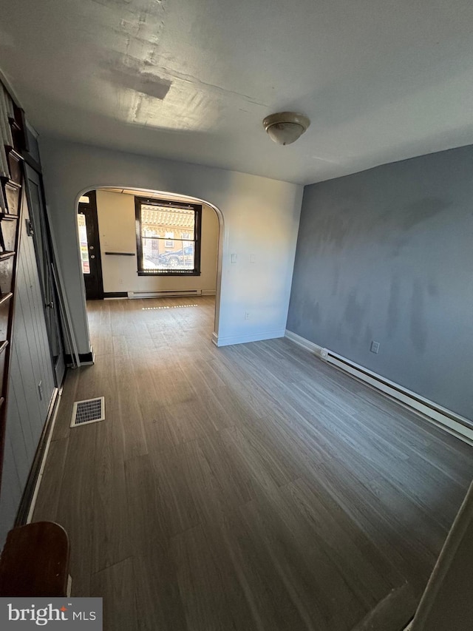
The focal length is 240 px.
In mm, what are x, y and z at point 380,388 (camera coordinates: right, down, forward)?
(1587, 804, 2674)

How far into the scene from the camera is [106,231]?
5297 millimetres

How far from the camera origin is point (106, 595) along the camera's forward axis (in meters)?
1.04

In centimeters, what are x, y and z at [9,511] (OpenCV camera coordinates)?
(-103, 89, 111)

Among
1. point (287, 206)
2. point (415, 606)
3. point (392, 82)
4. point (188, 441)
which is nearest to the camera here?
point (415, 606)

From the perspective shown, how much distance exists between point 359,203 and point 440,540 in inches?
115

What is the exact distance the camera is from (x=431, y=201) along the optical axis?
2.15 m

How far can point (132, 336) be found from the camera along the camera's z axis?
146 inches

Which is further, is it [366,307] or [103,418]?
[366,307]

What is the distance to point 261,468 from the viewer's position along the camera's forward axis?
169 centimetres

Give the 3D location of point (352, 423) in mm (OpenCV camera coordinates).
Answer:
(1045, 969, 2186)

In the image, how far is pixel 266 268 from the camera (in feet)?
12.0

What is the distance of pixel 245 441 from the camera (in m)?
1.91

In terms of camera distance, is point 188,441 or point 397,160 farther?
point 397,160

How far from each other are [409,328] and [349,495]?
5.39ft

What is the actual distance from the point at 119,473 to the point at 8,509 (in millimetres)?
579

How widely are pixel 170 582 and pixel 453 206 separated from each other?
3132 mm

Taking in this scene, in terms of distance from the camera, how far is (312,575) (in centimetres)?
116

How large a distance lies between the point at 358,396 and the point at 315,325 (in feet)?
3.93

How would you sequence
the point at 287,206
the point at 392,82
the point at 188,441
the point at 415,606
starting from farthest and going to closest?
the point at 287,206 > the point at 188,441 > the point at 392,82 > the point at 415,606

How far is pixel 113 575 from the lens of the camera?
3.63 feet

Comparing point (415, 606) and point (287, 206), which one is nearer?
point (415, 606)

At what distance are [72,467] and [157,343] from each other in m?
2.04
